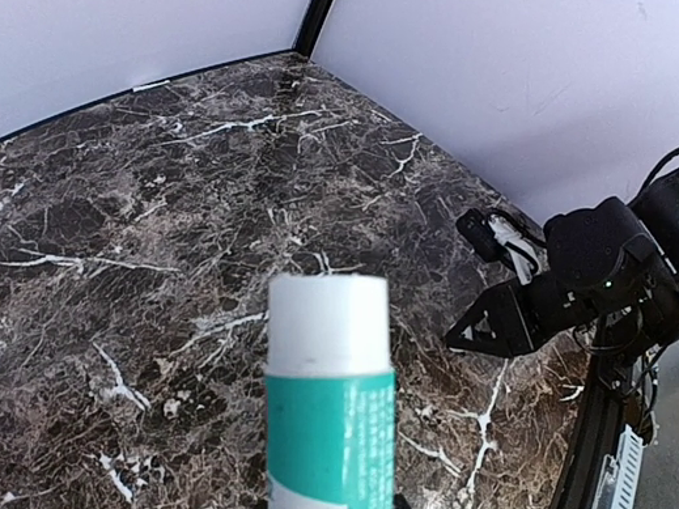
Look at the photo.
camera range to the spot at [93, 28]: 45.2 cm
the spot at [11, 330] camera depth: 29.0 cm
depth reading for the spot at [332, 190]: 55.3 cm
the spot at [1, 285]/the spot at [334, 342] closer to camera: the spot at [334, 342]
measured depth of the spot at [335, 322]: 7.3 cm
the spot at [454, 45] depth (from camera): 71.8 cm
